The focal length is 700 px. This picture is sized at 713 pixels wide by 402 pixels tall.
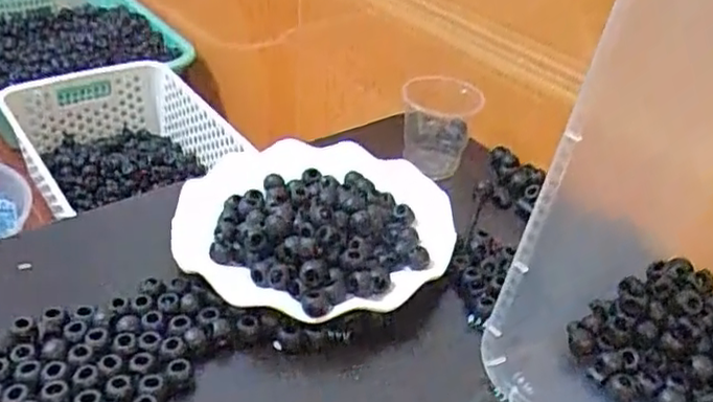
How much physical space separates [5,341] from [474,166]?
36.2cm

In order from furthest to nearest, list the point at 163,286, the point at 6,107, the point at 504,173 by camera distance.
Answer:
the point at 6,107 → the point at 504,173 → the point at 163,286

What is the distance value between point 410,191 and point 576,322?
150 millimetres

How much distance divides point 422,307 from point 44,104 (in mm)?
648

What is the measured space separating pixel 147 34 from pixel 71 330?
29.73 inches

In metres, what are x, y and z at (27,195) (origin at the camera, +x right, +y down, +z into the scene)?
(-0.391, -0.007, 0.835)

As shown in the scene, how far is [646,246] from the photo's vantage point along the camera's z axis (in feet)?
1.399

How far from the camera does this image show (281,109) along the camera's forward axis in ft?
4.017

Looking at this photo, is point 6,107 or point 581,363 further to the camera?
point 6,107

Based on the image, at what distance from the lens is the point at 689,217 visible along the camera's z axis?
425 mm

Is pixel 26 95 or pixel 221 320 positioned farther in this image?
pixel 26 95

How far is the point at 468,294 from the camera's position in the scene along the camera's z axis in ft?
1.428

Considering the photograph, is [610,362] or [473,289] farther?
[473,289]

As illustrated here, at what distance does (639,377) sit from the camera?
386 millimetres

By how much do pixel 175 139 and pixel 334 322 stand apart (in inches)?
25.38

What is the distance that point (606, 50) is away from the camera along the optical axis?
1.031 ft

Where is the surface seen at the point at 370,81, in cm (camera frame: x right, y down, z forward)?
(2.3, -19.2, 112.7)

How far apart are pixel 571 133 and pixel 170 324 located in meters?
0.241

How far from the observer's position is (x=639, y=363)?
39.0cm

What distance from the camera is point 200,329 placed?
1.317ft

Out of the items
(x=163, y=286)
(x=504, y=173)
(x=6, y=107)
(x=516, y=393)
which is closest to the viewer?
(x=516, y=393)

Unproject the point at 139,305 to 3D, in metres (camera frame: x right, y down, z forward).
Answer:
(-0.127, 0.061, 0.410)

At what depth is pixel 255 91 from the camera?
3.851 feet
